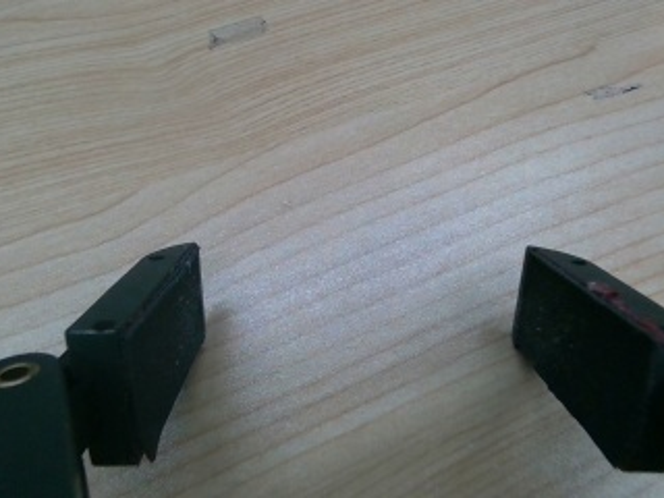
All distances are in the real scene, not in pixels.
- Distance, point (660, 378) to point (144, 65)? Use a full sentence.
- The vector from point (660, 378) to point (144, 65) has a length of 16.1 cm.
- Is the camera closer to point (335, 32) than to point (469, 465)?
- no
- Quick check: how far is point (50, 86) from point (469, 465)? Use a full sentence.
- The distance separating point (50, 86) and point (469, 465) is roughly 16.6 cm.
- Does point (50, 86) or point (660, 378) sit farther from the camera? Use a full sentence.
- Comparing how far point (50, 86) and point (660, 378) are from the camera, the farther is point (50, 86).
